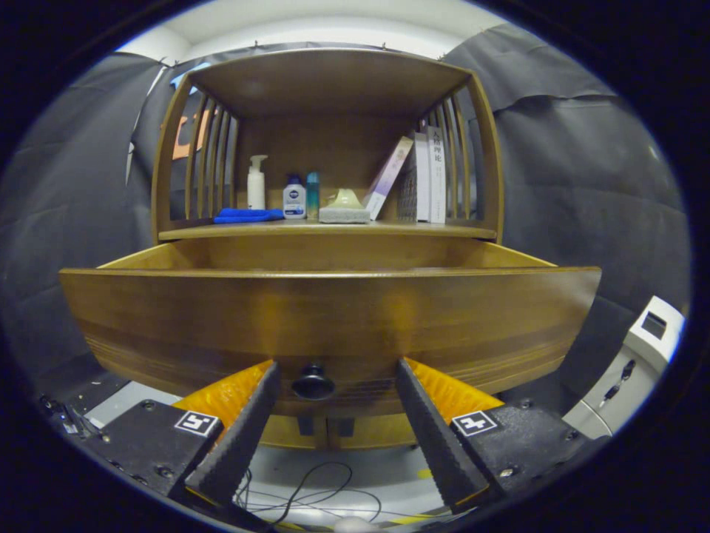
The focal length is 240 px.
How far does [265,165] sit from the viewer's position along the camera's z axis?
1.931ft

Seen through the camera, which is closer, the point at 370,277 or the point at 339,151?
the point at 370,277

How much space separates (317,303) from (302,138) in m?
0.646

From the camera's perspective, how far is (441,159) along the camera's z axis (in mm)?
463

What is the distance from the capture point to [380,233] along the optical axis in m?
0.314

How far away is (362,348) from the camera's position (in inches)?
5.54

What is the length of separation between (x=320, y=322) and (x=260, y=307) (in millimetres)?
36

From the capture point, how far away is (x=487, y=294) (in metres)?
0.139

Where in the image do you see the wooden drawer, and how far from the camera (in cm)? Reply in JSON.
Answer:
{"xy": [328, 314], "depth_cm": 13.2}

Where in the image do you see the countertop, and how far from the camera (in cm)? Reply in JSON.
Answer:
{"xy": [328, 229], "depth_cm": 30.7}

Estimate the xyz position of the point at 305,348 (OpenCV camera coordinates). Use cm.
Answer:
(-3.0, 5.8, 13.7)

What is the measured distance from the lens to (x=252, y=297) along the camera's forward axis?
125 mm

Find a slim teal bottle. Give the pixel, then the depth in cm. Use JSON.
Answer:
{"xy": [312, 194], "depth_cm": 59.3}

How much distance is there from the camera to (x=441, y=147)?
0.455m

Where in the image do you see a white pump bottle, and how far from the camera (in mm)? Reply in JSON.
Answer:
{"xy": [257, 182], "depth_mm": 531}

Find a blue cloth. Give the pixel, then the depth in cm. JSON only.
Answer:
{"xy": [246, 215], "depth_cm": 48.7}

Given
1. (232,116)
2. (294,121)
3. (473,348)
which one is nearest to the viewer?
(473,348)

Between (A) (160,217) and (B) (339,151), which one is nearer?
(A) (160,217)

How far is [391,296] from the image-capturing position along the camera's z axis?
0.436ft

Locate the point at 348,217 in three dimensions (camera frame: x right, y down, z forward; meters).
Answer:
(-0.008, -0.079, 0.328)

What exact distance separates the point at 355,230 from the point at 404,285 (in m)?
0.193

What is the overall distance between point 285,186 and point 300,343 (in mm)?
591

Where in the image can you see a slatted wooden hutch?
(328, 81)
